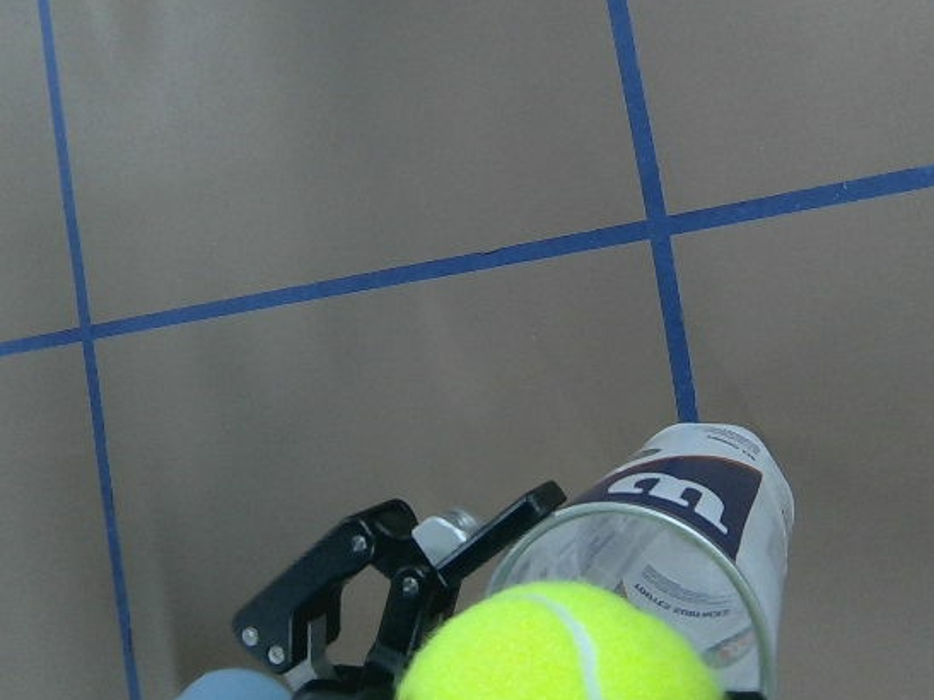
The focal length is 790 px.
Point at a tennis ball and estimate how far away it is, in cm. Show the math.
Pixel: (543, 642)
Edges: (426, 644), (688, 644)
Span in pixels = 688 - 426 = 262 px
True span ≈ 5.3 cm
Depth = focal length × true span / span in pixels = 790 × 5.3 / 262 = 16.0 cm
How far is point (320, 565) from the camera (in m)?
0.240
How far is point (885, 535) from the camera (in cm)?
36.8
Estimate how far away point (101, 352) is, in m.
0.546
